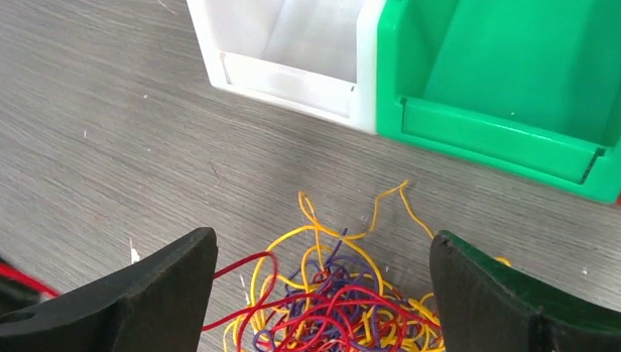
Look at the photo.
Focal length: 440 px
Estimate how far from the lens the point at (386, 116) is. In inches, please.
I'd say 9.0 in.

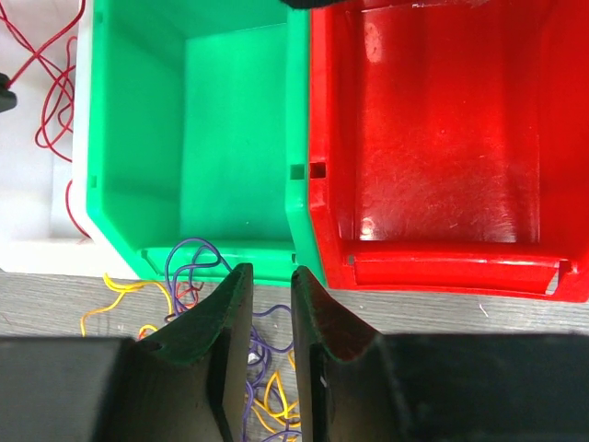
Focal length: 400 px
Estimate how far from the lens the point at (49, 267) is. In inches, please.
I'd say 10.9 in.

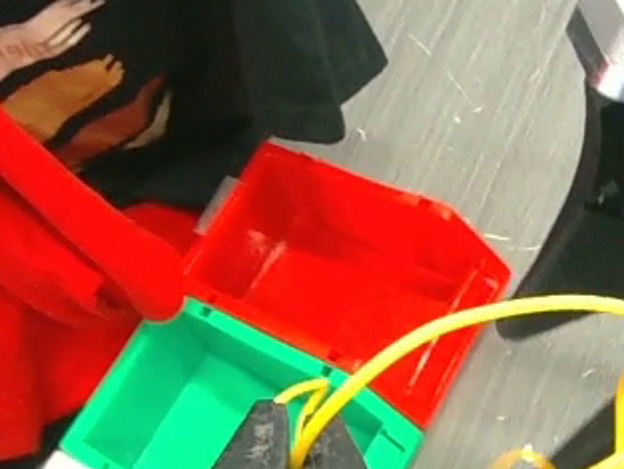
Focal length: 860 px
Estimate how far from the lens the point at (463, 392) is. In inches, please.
I'd say 21.7 in.

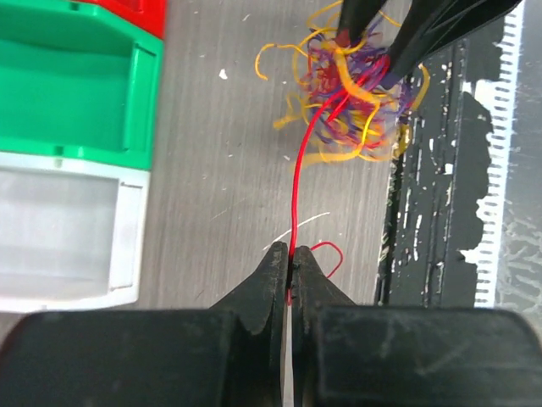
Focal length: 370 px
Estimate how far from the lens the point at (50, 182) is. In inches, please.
I'd say 14.3 in.

